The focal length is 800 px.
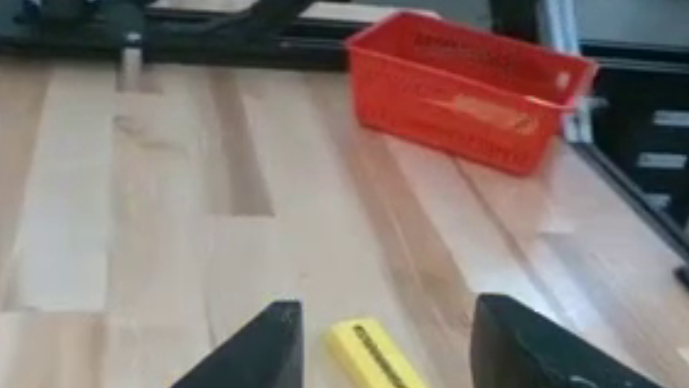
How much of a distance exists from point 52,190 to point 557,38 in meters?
0.400

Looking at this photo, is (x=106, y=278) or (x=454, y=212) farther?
(x=454, y=212)

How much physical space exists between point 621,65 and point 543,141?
23.3cm

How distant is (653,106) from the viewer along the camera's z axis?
72.4cm

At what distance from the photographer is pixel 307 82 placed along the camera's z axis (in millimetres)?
630

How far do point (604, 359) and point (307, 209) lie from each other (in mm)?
375

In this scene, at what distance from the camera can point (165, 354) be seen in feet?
1.096

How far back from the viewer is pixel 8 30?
1.856 feet

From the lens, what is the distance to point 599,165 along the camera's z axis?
0.573m

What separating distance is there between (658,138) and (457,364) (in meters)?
0.470

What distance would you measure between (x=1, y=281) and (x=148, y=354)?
84mm

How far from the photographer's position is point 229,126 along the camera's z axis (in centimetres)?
53.6

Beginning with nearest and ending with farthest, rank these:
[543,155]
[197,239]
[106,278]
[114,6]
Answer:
1. [106,278]
2. [197,239]
3. [543,155]
4. [114,6]

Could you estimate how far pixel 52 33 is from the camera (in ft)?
1.878

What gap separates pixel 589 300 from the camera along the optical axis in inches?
16.46

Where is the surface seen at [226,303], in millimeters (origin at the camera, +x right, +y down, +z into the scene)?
(-55, 51, 370)

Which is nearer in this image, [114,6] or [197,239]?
[197,239]

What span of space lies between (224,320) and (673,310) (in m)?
0.236

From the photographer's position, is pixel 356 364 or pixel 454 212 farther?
pixel 454 212

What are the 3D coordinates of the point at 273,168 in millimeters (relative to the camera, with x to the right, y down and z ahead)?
(-45, -16, 496)

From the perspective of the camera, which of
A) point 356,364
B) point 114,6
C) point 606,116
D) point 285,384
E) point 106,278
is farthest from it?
point 606,116

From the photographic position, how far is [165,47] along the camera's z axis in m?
0.613

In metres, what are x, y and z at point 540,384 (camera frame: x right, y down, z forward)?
(0.020, 0.019, 0.081)
